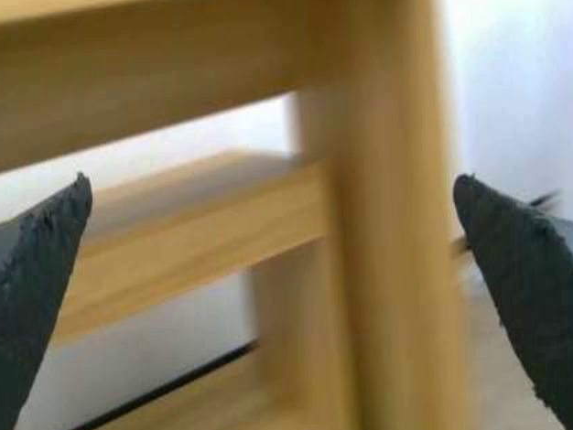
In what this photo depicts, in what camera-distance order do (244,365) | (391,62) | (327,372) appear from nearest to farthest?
(391,62) < (327,372) < (244,365)

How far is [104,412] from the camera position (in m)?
1.109

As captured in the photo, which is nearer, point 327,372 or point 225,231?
point 225,231

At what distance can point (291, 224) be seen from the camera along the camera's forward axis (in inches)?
28.04

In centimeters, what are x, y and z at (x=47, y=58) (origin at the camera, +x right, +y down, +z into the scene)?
(-36.7, -18.0, 63.6)

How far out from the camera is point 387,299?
76.9 cm

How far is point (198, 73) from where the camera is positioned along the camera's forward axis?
766 mm

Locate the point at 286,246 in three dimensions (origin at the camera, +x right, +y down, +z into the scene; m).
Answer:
(-0.003, 0.038, 0.710)

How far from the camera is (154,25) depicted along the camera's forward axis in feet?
2.330

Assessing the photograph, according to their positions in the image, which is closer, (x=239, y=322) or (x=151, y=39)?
(x=151, y=39)

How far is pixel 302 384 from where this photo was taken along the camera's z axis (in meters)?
0.903

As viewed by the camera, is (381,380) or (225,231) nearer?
(225,231)

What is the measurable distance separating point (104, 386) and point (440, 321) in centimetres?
83.6

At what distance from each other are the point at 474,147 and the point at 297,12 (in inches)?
41.48

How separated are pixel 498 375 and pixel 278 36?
0.763 m

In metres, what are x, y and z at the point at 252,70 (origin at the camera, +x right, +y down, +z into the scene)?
(-0.066, -0.201, 0.818)

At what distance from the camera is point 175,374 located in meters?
1.186

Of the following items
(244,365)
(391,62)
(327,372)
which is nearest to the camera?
(391,62)

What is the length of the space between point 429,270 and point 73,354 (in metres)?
0.854

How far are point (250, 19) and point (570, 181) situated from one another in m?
0.962

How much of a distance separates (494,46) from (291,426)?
4.241 feet

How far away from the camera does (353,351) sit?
897mm

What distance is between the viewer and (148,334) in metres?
1.138
